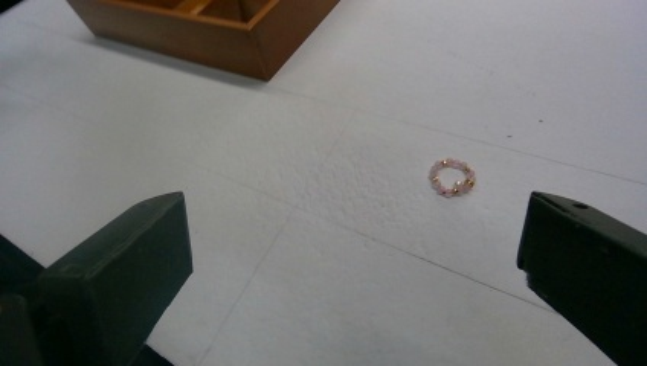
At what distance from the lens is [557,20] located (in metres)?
0.28

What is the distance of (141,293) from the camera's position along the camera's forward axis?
6.7 cm

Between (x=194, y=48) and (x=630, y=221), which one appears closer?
(x=630, y=221)

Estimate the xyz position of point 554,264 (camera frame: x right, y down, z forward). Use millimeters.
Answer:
(56, 20, 80)

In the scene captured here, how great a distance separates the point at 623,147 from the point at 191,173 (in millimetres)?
287

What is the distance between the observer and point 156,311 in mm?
73

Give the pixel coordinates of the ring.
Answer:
[452, 177]

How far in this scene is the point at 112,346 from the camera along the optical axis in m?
0.06

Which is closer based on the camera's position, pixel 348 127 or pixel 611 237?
pixel 611 237

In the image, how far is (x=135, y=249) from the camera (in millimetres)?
65

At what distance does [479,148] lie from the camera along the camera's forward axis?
218 millimetres

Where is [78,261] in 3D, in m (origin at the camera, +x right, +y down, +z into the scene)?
(-0.043, 0.014, 0.058)

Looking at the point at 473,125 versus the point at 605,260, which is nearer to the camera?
the point at 605,260

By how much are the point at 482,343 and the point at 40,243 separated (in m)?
0.29

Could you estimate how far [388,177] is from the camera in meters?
0.22

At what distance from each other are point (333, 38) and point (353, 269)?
0.724 ft

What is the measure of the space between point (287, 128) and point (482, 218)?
0.15 metres

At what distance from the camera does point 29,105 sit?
329mm
